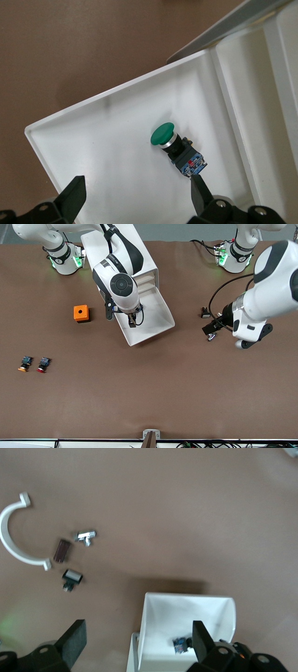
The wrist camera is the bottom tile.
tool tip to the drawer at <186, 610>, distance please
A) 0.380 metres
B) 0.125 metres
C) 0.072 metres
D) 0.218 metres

A)

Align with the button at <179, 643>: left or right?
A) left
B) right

B)

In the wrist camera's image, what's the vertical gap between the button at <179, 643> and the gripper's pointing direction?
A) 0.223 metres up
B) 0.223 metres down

B)

